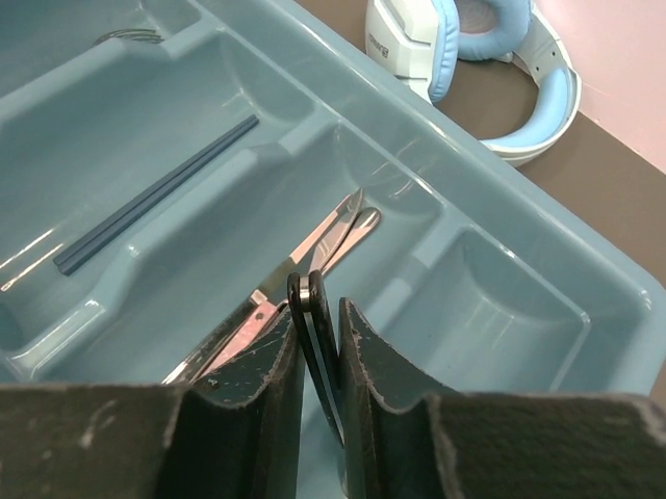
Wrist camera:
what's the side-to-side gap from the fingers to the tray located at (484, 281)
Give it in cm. 11.9 centimetres to the right, roughly.
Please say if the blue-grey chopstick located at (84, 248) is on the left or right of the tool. For the blue-grey chopstick located at (84, 248), it's left.
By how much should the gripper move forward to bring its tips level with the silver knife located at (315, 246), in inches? Estimated 4.7 inches.
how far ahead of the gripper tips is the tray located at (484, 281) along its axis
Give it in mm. 101 millimetres ahead.
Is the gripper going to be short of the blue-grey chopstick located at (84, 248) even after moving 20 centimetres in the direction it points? no
